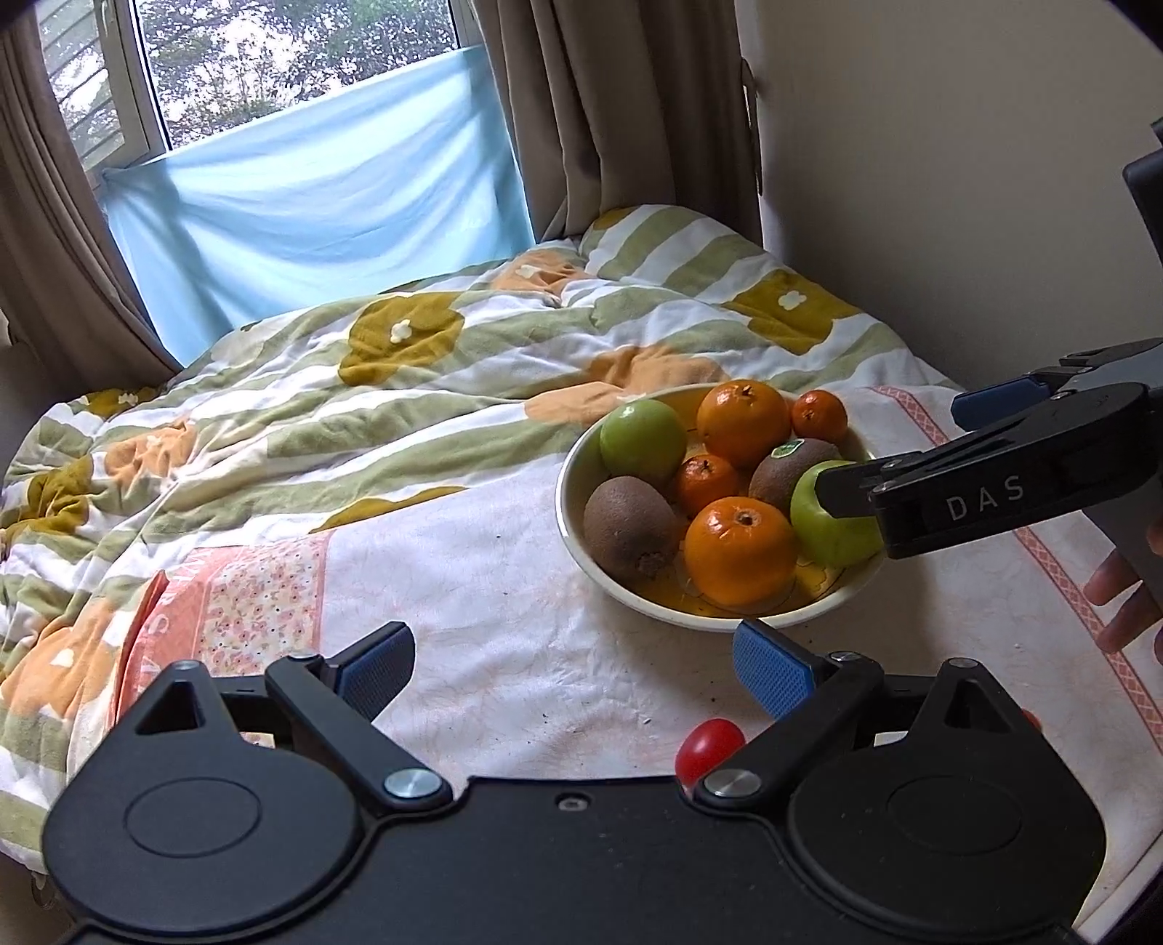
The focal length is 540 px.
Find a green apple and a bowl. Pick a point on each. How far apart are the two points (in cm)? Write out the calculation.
Green apple: pixel (644, 435), depth ≈ 32.0 cm
Bowl: pixel (818, 592), depth ≈ 25.5 cm
Offset across the image ≈ 11.9 cm
Depth offset = 32.0 - 25.5 = 6.5 cm
Distance = √(offset across the image² + depth offset²) = √(11.9² + 6.5²) = 13.6 cm
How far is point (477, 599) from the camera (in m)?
0.312
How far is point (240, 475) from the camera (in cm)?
74.7
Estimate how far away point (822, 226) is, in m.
1.039
